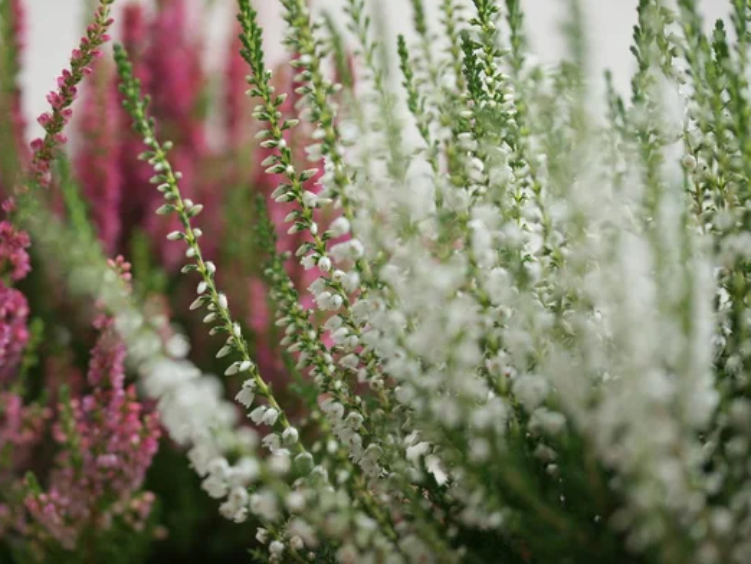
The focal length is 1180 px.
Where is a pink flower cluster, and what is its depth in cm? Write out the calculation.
Position in the image: (91, 458)
Edges: (56, 541), (128, 265)
Apparent size = √((128 - 56)² + (541 - 265)²) = 285 px
Physical size ≈ 7.9 cm
Depth = focal length · physical size / apparent size = 1180 · 7.9 / 285 = 32.7 cm
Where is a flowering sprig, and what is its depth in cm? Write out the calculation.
Position in the image: (193, 246)
Edges: (115, 48), (299, 451)
Apparent size = √((299 - 115)² + (451 - 48)²) = 443 px
Physical size ≈ 9.9 cm
Depth = focal length · physical size / apparent size = 1180 · 9.9 / 443 = 26.4 cm
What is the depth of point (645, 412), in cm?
20.4
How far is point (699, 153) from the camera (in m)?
0.28
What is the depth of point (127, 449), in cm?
32.3
